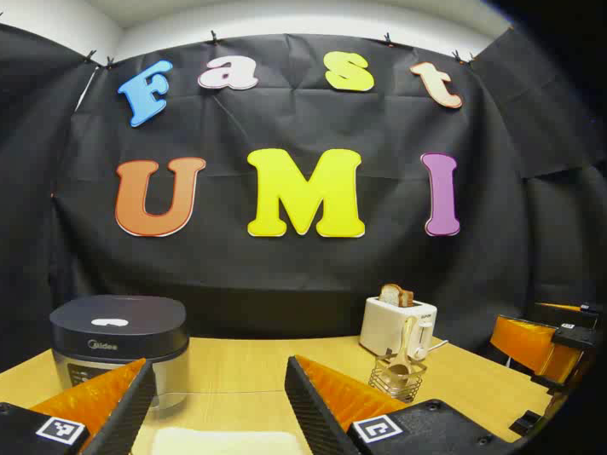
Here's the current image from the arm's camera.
depth from camera for the rice cooker at 118,346
Report lengths in millimetres.
=> 235 millimeters
Pixel 268,116 is how far from the camera (millimetres)?
=> 812 millimeters
How far from the rice cooker at 118,346 is the table at 236,360 (millimetres)?
=> 400 millimeters
